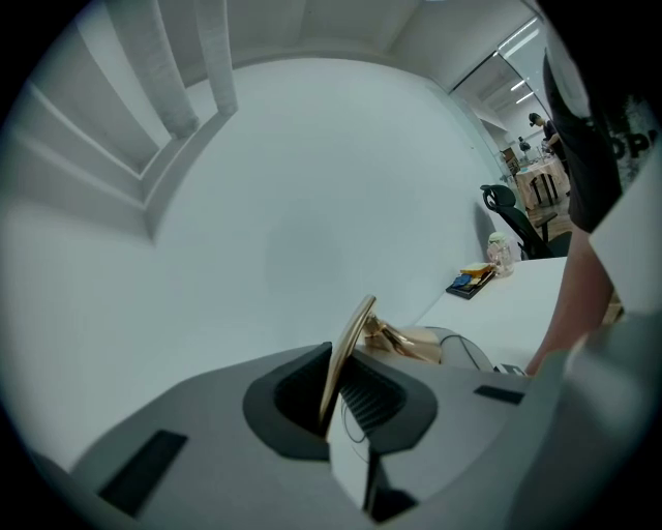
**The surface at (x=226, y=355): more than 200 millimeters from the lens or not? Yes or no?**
Yes

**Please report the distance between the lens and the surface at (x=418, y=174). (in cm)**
64.8

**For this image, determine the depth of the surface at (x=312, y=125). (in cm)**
53.2

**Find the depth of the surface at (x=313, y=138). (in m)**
0.529

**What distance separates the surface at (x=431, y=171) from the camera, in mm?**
680

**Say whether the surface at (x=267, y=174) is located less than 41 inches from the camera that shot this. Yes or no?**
Yes

